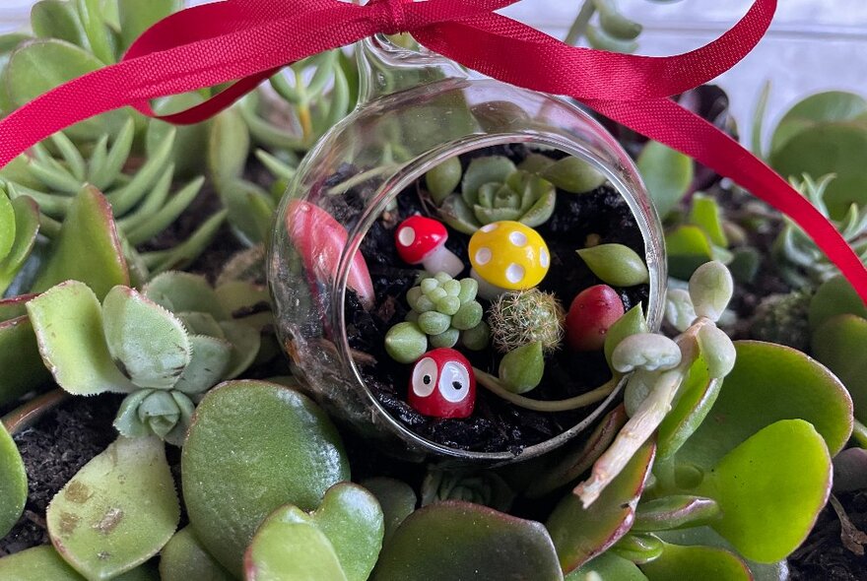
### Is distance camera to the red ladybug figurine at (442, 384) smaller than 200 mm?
no

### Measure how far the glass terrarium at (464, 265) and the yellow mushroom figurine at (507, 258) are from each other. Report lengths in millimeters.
21 mm

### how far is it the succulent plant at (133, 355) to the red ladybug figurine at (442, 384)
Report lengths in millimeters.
67 mm

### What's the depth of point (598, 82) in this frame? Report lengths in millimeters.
271 mm

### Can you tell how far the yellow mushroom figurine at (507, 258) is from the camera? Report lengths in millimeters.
267 mm

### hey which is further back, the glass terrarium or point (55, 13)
point (55, 13)

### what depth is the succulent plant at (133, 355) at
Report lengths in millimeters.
264 mm

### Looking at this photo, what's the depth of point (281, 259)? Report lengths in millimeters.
278 mm

